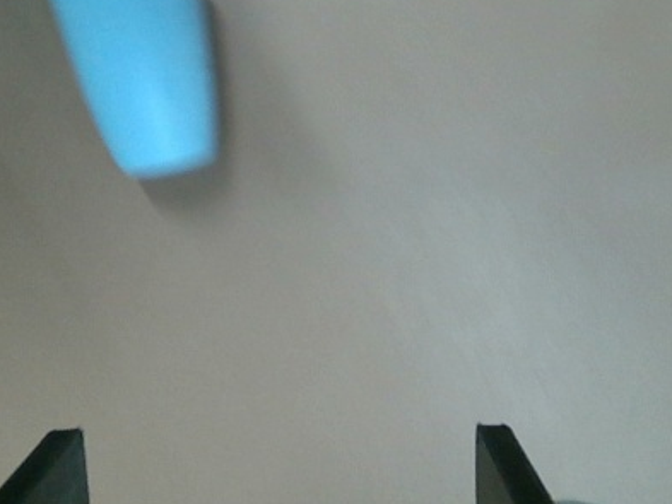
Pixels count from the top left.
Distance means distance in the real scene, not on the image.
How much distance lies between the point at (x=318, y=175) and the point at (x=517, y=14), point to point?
around 149 mm
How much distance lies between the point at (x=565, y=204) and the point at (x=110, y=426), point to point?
around 316 mm
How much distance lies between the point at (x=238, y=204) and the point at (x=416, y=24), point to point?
around 150 mm
